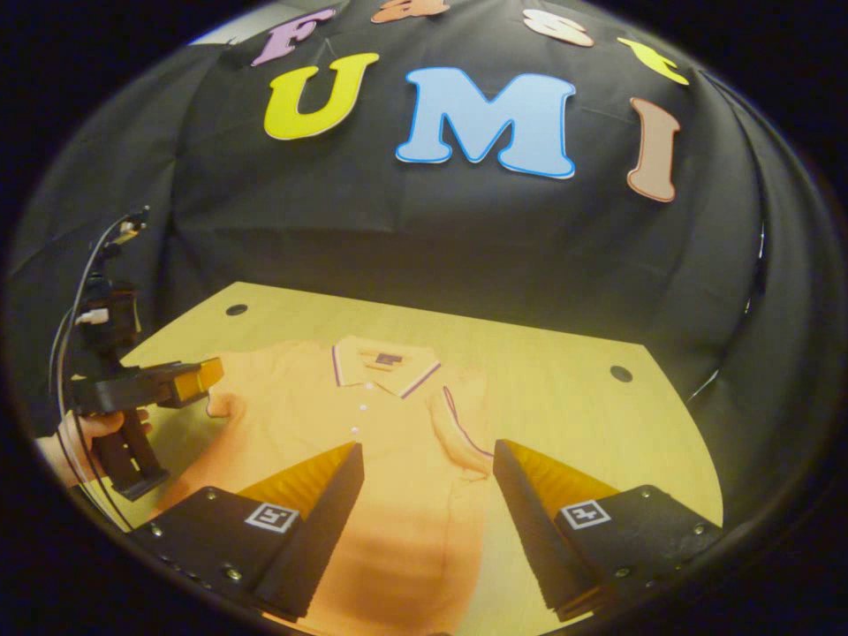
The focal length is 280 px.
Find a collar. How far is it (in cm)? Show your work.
Position in the image: (412, 360)
Edge pixels: (332, 359), (430, 375)
Size in pixels = √((430 − 332)² + (375 − 359)²) = 99 px
Physical size ≈ 15.2 cm
Depth = focal length × physical size ÷ size in pixels = 280 × 15.2 ÷ 99 = 43.0 cm
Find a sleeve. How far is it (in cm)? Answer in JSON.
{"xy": [459, 422], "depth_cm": 31.0}
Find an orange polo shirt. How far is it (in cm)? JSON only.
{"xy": [306, 396], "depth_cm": 34.4}
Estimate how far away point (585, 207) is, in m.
0.462
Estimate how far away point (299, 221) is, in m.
0.558
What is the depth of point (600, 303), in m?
0.561
